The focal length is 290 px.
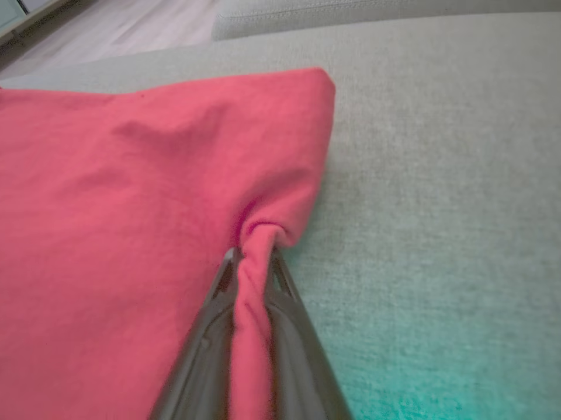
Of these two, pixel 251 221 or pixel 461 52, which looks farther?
pixel 461 52

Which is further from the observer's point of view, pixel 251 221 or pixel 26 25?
pixel 26 25

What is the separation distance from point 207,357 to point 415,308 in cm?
6.5

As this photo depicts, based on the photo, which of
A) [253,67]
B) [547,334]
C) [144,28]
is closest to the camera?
[547,334]

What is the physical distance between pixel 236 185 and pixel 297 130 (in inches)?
1.12

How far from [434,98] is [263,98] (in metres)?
0.098

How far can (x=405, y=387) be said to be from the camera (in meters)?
0.079

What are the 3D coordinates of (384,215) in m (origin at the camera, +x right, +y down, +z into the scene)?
(0.039, 0.002, 0.113)

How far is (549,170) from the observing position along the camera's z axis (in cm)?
11.9

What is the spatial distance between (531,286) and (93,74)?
34.9 cm

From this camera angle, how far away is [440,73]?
0.567 feet

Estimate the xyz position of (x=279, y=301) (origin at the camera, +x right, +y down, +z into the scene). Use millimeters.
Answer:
(0, 24, 74)

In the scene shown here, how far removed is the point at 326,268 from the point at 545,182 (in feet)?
0.293

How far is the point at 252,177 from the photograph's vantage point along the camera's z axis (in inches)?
3.86

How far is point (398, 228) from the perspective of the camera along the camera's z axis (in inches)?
4.30

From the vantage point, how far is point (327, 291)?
0.319ft

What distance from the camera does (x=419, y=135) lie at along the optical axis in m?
0.139

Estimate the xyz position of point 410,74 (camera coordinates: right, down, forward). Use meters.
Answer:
(0.073, -0.076, 0.175)

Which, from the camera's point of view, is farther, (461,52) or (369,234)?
(461,52)

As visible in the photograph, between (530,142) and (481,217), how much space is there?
0.050 metres

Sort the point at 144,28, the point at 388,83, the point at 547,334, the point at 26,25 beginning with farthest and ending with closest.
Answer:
the point at 26,25 > the point at 144,28 > the point at 388,83 > the point at 547,334

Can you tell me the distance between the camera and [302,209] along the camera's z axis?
0.099 meters

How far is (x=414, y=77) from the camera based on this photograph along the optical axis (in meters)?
0.173
